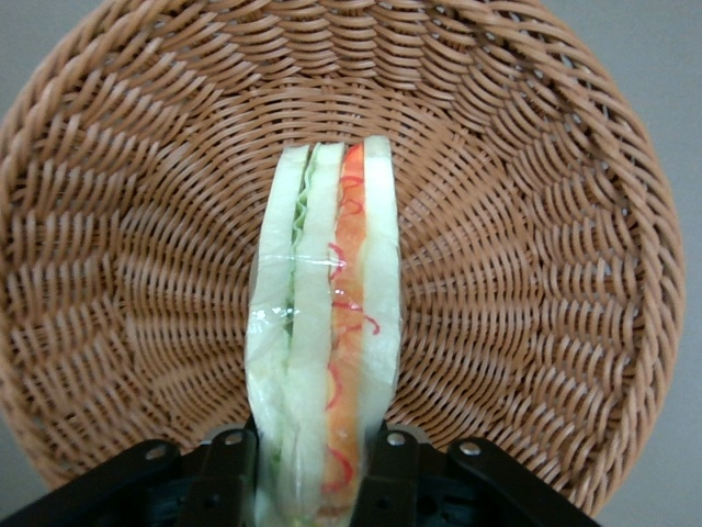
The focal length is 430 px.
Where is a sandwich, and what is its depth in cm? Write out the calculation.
Pixel: (324, 331)
Endpoints: (247, 331), (400, 331)
Size in the image = 400 − 247 = 153 px
Physical size ≈ 4.7 cm
Depth = focal length × physical size / size in the image = 430 × 4.7 / 153 = 13.2 cm
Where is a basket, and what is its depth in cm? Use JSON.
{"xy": [528, 221], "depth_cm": 20.5}
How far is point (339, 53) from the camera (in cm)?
18.4
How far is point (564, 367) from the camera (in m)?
0.200
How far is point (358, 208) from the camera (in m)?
0.142
